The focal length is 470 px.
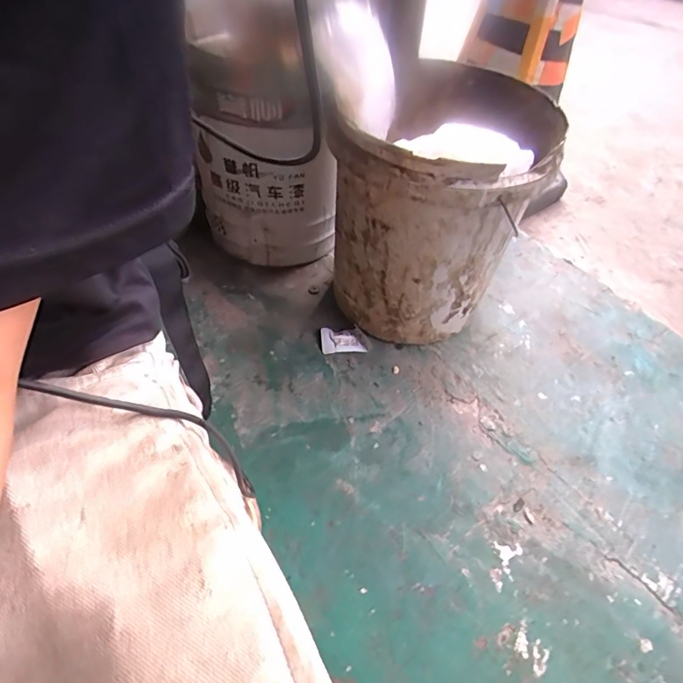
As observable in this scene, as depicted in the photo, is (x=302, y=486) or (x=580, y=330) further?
(x=580, y=330)

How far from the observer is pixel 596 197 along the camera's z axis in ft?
4.12

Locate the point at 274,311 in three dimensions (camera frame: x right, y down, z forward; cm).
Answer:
(-11.0, -4.9, 77.3)

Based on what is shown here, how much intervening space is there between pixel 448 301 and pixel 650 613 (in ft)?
1.39

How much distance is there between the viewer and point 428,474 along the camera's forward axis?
0.60 m

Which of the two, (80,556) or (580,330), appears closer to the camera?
(80,556)

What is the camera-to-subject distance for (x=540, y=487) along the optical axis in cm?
59.1

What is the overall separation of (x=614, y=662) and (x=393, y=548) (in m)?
0.24

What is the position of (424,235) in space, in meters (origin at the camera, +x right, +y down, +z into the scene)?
(0.101, -0.129, 0.568)

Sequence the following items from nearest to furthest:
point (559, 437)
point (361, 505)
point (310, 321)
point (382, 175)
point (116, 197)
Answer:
point (116, 197), point (382, 175), point (361, 505), point (559, 437), point (310, 321)

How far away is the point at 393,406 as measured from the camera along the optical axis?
0.66 m

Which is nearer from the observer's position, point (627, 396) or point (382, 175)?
point (382, 175)

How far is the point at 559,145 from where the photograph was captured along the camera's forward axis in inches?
21.48

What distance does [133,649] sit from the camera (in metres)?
0.20

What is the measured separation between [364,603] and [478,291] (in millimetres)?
431

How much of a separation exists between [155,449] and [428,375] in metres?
0.50

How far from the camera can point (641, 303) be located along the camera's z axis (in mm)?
1012

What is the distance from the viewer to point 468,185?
0.50 metres

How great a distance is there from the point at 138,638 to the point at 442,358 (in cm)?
58.9

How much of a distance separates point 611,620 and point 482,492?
0.18 meters

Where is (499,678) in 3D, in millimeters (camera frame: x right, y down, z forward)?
(154, 330, 456)

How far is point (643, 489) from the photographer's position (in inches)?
23.56

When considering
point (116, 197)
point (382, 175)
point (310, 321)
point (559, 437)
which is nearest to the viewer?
point (116, 197)
